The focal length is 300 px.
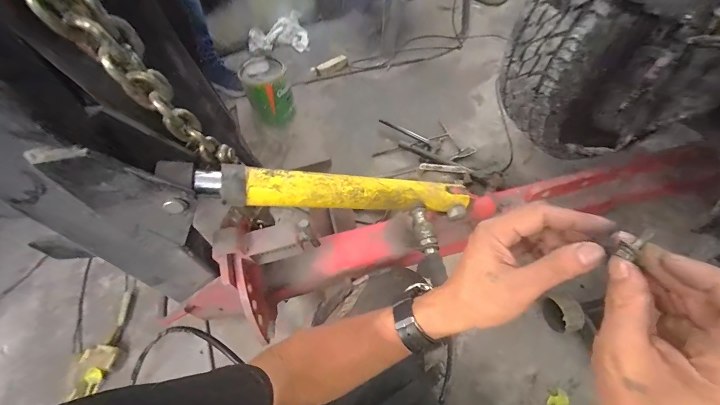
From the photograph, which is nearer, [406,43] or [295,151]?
[295,151]

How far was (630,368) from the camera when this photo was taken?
18.9 cm

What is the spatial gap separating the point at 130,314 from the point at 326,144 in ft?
2.60

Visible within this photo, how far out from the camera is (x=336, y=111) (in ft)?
3.86

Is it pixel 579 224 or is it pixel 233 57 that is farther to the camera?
pixel 233 57

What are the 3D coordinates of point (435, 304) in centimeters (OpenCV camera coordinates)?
(6.6, 8.9, 26.4)

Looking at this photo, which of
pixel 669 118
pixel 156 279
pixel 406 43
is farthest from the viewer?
pixel 406 43

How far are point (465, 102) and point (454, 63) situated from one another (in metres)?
0.24

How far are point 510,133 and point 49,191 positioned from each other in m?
1.18

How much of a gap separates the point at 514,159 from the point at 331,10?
1.26 metres

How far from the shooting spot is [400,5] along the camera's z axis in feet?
4.07

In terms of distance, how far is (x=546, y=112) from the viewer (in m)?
0.75

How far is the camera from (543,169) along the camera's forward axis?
1.02 metres

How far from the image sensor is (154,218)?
388mm

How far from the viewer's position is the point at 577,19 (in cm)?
60.6

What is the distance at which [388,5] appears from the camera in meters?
1.24

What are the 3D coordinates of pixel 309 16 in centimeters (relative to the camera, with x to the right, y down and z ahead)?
(-27.2, -100.4, 163.3)

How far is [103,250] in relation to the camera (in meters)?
0.45

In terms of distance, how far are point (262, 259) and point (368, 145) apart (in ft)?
2.18

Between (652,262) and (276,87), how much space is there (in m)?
1.06

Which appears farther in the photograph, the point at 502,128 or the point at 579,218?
the point at 502,128

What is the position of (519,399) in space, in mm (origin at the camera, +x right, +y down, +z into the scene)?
(365, 451, 694)

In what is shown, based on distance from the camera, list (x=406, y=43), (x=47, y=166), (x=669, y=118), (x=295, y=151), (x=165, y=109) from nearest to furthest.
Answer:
(x=47, y=166) < (x=165, y=109) < (x=669, y=118) < (x=295, y=151) < (x=406, y=43)
